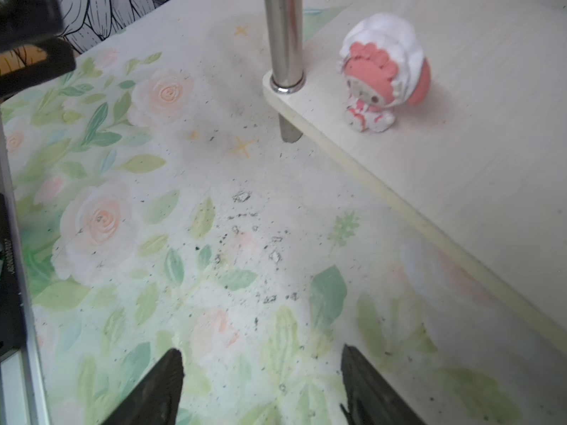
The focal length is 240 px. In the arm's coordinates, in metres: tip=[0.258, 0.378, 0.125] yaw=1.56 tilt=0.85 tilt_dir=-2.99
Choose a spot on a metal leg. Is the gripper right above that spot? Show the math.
Metal leg: pixel (292, 39)
Where the gripper would land: (283, 341)
Gap right in the image ~ 0.022 m
Gap up in the image ~ 0.191 m
Image right, in the arm's axes = (cos(yaw), sin(yaw)) = (cos(1.56), sin(1.56)) = (0.011, 1.000)
Image up, in the arm's axes = (-sin(yaw), cos(yaw)) = (-1.000, 0.011)
Move = gap right * image right + gap up * image up = 0.022 * (0.011, 1.000) + 0.191 * (-1.000, 0.011) = (-0.191, 0.024) m
Target = tip + move = (0.258, 0.378) + (-0.191, 0.024) = (0.067, 0.402) m
Length of the move = sqrt((-0.191)**2 + 0.024**2) = 0.193 m
Lined up (within 0.02 m)? 0.193 >= 0.02, so no
